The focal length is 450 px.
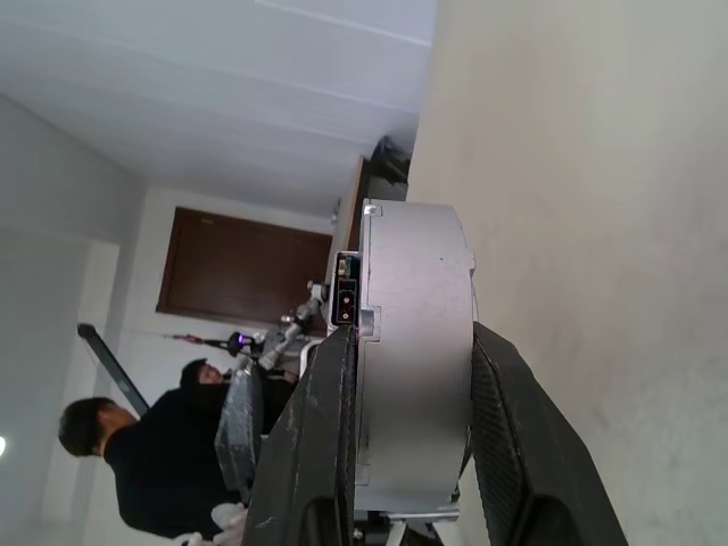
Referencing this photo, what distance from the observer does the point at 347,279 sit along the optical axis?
111mm

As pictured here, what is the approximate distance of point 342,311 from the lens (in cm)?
10.9

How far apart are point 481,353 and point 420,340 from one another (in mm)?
12

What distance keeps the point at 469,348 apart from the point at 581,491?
3.4 cm

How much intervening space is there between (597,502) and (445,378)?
0.114 ft

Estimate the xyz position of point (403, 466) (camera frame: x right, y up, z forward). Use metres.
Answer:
(0.010, -0.042, 0.094)

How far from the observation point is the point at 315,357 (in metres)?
0.085

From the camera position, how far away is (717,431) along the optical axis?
6.11 inches

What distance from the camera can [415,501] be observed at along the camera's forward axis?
3.91 inches

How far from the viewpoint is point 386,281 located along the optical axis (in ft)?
0.320

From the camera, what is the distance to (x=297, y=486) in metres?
0.061

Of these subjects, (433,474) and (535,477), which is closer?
(535,477)

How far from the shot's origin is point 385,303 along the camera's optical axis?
0.310ft

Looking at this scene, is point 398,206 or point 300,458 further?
point 398,206

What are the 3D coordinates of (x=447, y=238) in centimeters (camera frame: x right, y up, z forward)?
(2.1, 0.8, 10.6)
